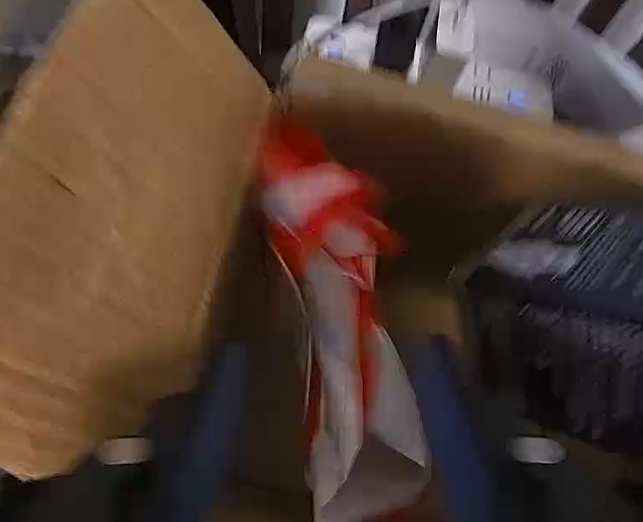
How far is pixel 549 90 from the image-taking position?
0.38 m

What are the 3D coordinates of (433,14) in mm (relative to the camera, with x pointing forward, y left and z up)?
(363, -86, 188)

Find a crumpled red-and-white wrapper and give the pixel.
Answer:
[357, 332]

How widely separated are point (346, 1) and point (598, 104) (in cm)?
23.1

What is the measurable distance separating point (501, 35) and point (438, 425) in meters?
0.36

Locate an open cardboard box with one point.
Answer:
(81, 247)

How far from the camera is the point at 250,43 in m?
0.42

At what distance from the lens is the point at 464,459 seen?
84mm

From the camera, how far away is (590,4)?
1.028 ft

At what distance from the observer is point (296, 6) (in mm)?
378

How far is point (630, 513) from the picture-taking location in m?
0.06

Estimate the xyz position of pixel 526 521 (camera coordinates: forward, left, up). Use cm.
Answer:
(6.6, -3.0, -3.9)

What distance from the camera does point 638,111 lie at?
0.38 m

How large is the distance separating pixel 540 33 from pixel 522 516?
38.1 cm

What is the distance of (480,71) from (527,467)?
1.262 feet

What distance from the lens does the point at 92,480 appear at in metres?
0.07
